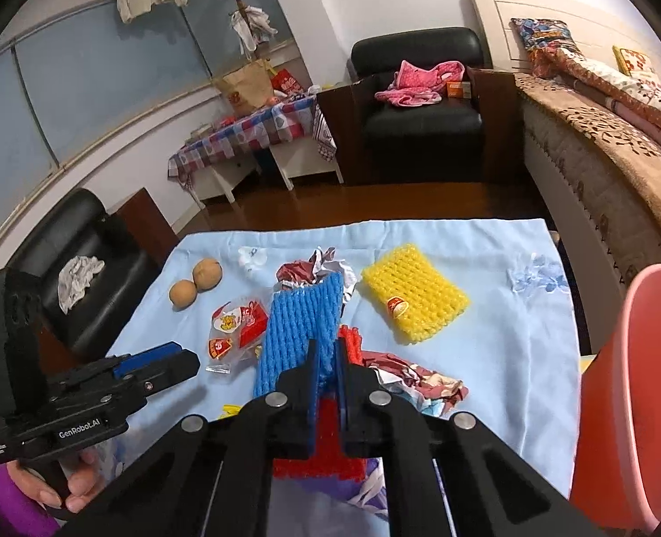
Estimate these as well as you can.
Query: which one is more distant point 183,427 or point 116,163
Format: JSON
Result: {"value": "point 116,163"}
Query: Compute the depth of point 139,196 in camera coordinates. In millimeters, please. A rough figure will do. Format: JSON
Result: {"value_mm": 906}
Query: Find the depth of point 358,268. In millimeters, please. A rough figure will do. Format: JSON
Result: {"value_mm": 250}
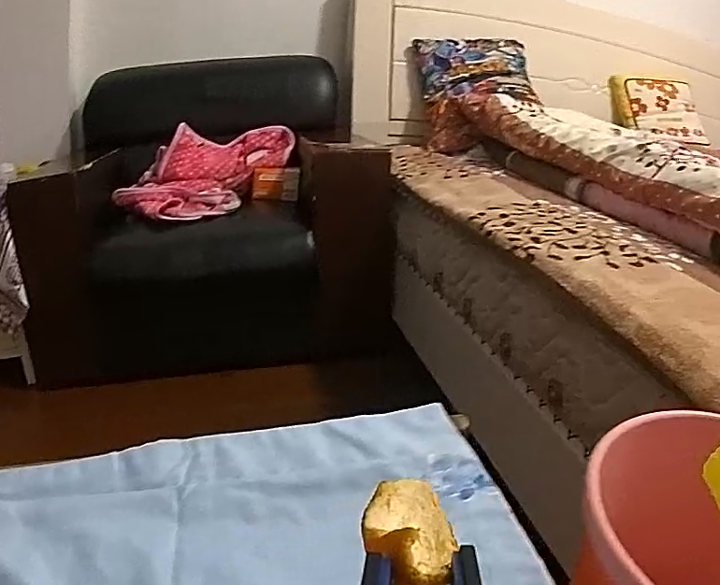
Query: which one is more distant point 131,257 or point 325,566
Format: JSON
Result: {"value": "point 131,257"}
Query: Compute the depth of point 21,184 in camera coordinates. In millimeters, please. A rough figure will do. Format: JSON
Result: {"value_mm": 1142}
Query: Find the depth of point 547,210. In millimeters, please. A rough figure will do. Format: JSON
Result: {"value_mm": 976}
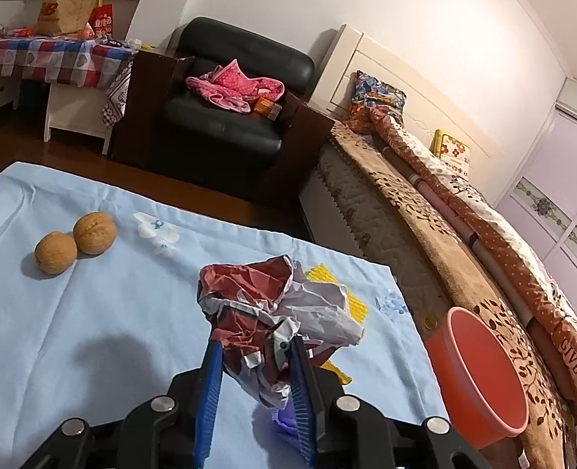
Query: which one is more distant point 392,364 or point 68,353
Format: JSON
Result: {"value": "point 392,364"}
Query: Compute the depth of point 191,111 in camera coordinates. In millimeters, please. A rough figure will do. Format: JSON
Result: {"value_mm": 1158}
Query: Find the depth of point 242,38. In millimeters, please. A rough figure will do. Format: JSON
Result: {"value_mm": 1454}
